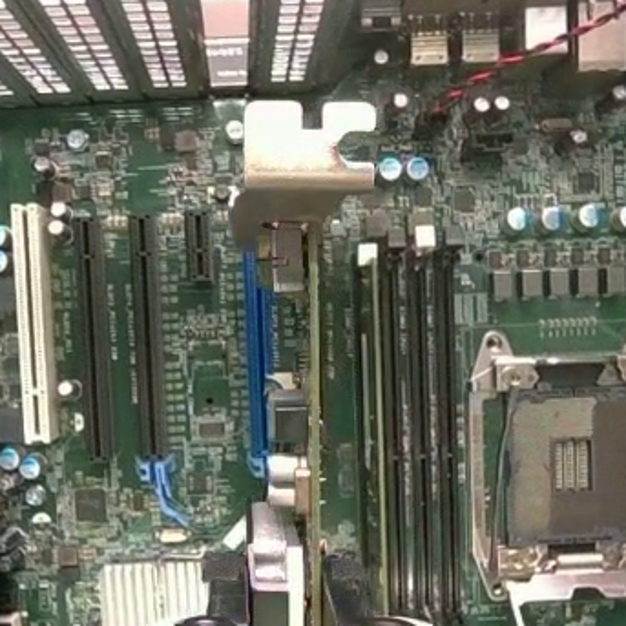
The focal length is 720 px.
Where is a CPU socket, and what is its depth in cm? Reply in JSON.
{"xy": [570, 459], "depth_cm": 27.2}
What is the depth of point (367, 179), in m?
0.131
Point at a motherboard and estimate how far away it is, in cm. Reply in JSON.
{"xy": [154, 367], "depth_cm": 26.3}
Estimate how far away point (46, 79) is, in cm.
23.9
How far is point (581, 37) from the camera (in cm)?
23.6
